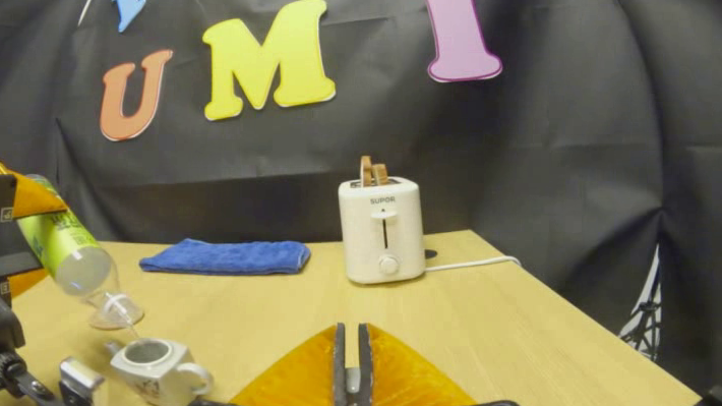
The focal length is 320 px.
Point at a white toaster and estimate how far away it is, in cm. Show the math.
Position in the image: (378, 207)
Edges: (342, 233), (422, 226)
Size in pixels = sqrt((422 - 342)^2 + (233 - 226)^2) = 80 px
Real size: about 12.2 cm
Distance = focal length * real size / size in pixels = 320 * 12.2 / 80 = 48.8 cm
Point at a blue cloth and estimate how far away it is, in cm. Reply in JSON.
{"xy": [193, 257], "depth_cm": 58.9}
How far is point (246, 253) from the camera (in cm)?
61.9
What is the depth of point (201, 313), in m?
0.381
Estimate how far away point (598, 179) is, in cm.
55.3
